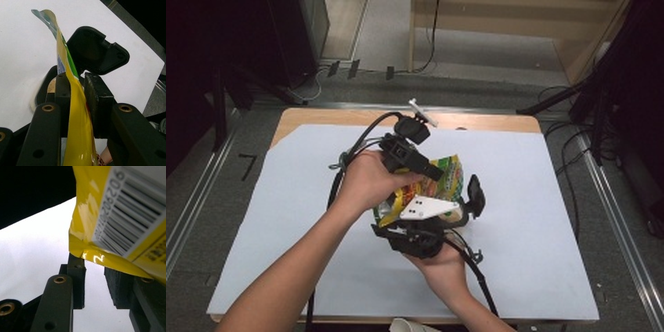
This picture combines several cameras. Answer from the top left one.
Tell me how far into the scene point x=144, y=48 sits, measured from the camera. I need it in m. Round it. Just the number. 0.45
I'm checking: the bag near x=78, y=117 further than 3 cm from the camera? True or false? true
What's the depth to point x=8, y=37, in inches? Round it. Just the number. 11
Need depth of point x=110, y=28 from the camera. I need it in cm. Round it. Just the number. 41
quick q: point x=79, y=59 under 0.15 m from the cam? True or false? false
